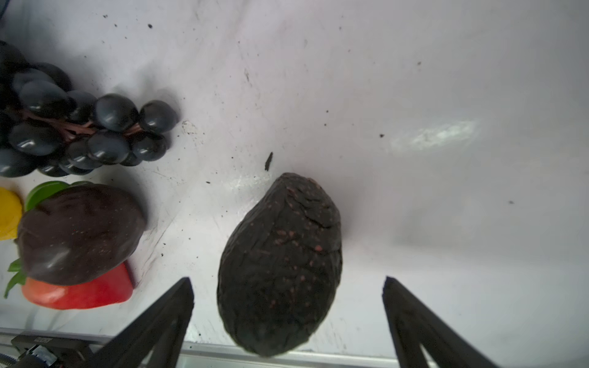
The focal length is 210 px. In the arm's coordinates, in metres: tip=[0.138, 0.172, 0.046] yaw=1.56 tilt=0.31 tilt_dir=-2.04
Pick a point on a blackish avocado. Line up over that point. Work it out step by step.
Blackish avocado: pixel (280, 261)
Spot straight below the gripper: (289, 293)
Error right in the image: about -0.001 m
Error up in the image: about 0.023 m
Image right, in the arm's axes = (cos(yaw), sin(yaw)) = (cos(1.56), sin(1.56)) = (0.011, 1.000)
Image up, in the arm's axes = (-sin(yaw), cos(yaw)) = (-1.000, 0.011)
Move = error right * image right + error up * image up = -0.001 * (0.011, 1.000) + 0.023 * (-1.000, 0.011) = (-0.023, -0.001) m
Target = tip + move = (0.138, 0.172) + (-0.023, -0.001) = (0.115, 0.171) m
Distance to move = sqrt((-0.023)^2 + (-0.001)^2) = 0.023 m
Lined up before moving (within 0.02 m)? 0.023 >= 0.02, so no
